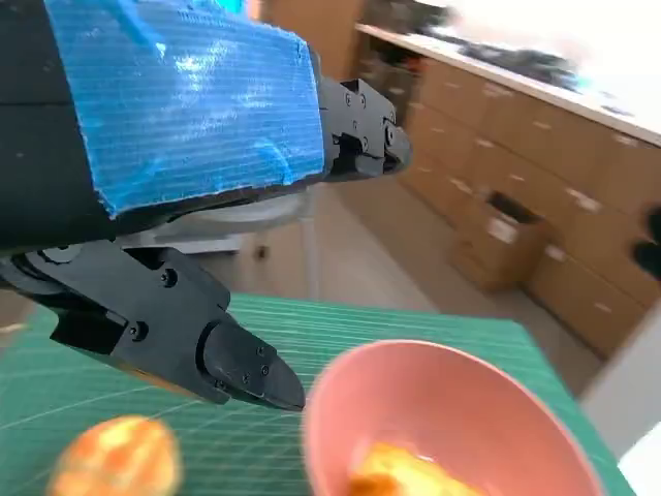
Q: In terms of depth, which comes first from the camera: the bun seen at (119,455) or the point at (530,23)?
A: the bun seen at (119,455)
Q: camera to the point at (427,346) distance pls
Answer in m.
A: 0.344 metres
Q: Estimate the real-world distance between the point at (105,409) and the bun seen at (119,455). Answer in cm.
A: 8.2 centimetres
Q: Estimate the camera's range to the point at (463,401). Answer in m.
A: 0.344 metres
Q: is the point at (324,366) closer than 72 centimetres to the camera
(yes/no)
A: yes
